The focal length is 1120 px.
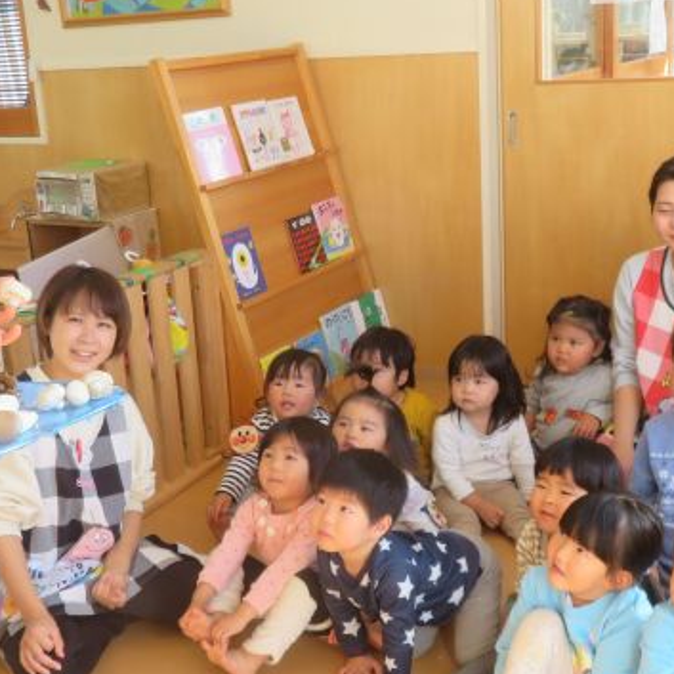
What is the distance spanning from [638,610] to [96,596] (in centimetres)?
106

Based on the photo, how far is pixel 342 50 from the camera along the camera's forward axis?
12.2 feet

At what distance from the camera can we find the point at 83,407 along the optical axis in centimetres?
136

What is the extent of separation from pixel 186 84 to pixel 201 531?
1.32 meters

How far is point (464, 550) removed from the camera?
217cm

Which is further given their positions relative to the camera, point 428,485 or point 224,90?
point 224,90

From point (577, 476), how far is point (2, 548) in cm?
110

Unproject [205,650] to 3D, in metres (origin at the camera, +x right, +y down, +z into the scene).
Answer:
(-0.27, 0.64, 2.24)

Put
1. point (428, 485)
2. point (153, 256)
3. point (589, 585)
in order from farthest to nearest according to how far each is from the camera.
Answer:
point (153, 256) → point (428, 485) → point (589, 585)

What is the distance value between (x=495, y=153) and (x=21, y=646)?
220 cm

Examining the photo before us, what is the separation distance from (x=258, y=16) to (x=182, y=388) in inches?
55.5

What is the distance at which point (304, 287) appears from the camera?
3577 millimetres

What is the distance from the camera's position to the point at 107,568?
227 cm

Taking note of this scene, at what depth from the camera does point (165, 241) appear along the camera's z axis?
417cm

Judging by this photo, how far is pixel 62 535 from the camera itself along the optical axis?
227 centimetres

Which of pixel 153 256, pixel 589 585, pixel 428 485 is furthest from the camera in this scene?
pixel 153 256

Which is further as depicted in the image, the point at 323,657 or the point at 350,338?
the point at 350,338

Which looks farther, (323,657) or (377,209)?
(377,209)

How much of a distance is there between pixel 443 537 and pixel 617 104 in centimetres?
170

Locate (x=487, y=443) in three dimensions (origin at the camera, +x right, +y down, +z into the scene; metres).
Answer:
(0.38, 0.27, 2.80)

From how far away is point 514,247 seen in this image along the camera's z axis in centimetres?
363

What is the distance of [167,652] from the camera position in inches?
89.9

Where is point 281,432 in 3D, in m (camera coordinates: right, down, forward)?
(-0.11, 0.20, 2.29)
